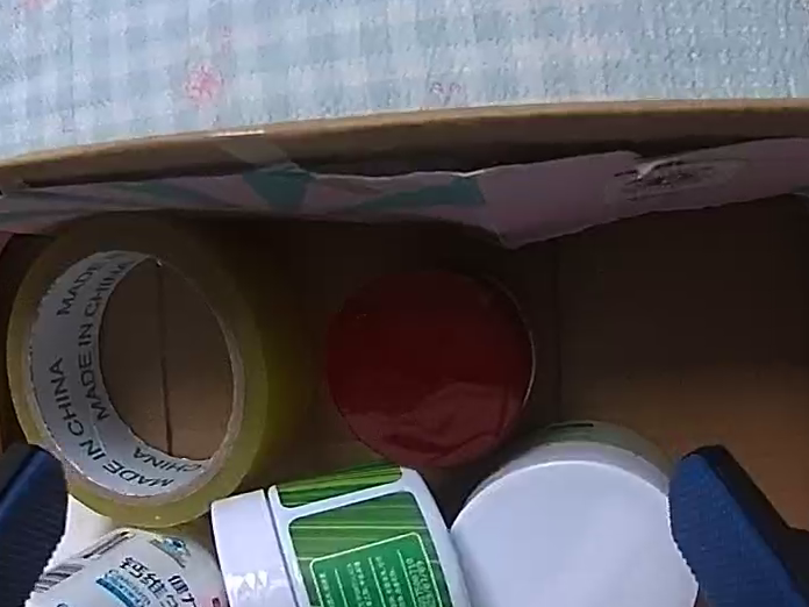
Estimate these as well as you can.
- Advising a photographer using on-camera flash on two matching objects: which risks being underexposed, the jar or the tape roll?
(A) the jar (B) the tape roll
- (B) the tape roll
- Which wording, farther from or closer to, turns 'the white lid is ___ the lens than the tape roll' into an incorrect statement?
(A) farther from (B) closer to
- (A) farther from
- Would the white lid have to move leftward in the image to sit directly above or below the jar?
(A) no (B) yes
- (B) yes
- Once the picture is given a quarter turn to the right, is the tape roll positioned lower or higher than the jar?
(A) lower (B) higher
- (B) higher
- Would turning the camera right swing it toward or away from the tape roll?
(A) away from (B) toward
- (A) away from
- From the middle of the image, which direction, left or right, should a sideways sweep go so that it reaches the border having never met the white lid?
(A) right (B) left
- (B) left
